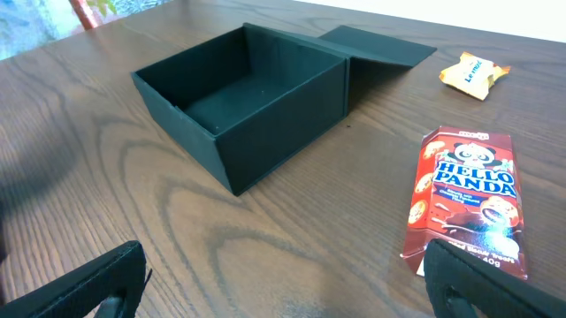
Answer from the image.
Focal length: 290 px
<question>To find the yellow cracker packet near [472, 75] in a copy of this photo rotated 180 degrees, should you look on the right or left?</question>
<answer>Left</answer>
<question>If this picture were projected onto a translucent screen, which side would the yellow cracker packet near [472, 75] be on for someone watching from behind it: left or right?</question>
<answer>Left</answer>
